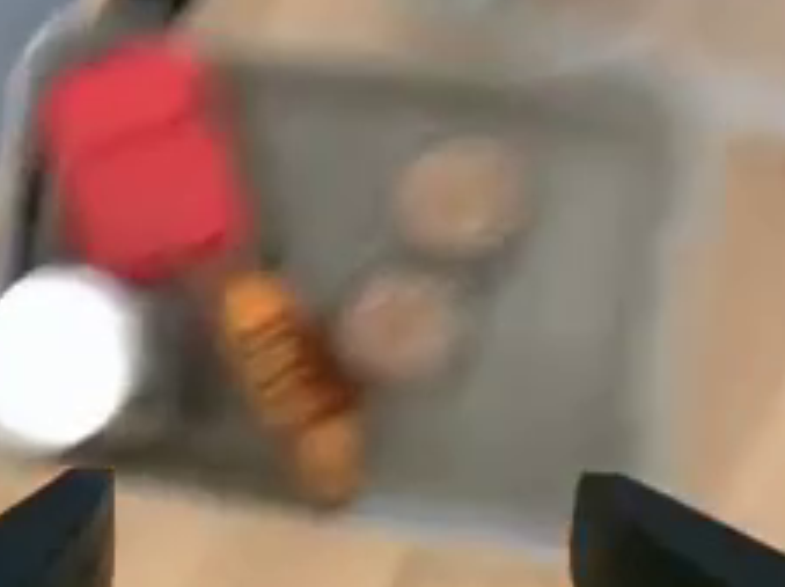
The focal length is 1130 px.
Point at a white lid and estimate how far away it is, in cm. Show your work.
Location: (53, 362)
Endpoints: (53, 269), (53, 453)
Size in pixels = 453 - 269 = 184 px
Physical size ~ 4.8 cm
Distance = focal length * physical size / size in pixels = 1130 * 4.8 / 184 = 29.5 cm
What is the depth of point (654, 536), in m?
0.088
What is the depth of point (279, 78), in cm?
35.5
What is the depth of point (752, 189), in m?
0.366
